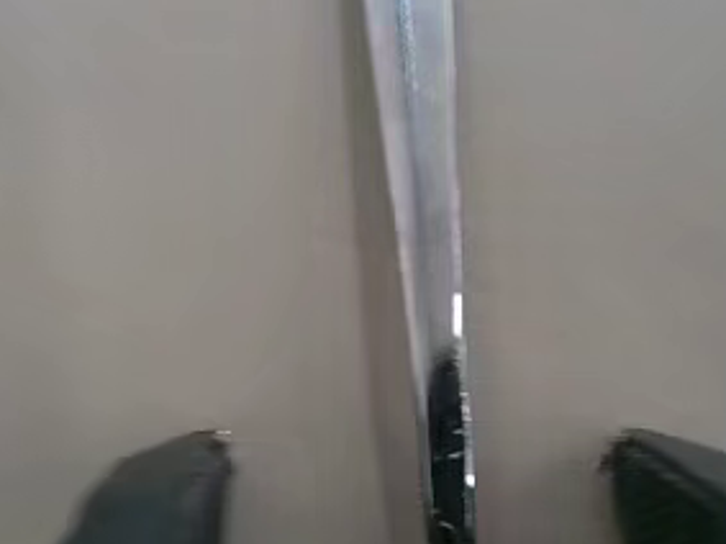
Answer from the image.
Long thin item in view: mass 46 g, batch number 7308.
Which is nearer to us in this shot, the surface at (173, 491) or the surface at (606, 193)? surface at (173, 491)
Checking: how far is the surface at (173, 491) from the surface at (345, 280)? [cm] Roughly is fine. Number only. 3
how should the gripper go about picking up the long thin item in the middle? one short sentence Close slowly from both sides across its narrow width, since it looks slick and could slip.
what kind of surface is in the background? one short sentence It's a plain, smooth-looking greyish-beige surface.
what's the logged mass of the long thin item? 46 g
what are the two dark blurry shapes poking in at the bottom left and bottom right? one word Fingers
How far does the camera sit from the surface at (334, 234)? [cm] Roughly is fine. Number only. 11
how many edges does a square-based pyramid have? 8 edges
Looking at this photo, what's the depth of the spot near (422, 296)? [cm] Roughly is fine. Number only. 10
